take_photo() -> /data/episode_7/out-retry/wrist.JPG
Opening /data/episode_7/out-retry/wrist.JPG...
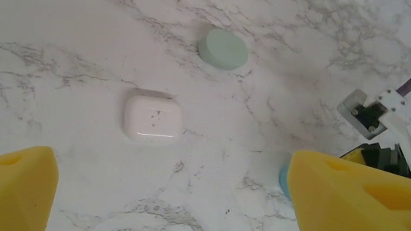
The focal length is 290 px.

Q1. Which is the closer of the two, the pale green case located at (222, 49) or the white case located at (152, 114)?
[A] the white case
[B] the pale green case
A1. A

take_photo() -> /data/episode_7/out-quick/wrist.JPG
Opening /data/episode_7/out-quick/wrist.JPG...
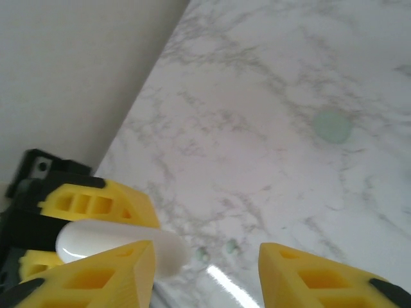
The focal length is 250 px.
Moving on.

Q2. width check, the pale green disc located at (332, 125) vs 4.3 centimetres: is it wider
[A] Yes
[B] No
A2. A

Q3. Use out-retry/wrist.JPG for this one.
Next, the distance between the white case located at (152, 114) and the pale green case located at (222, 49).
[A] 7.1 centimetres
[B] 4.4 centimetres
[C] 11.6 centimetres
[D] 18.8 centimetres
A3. C

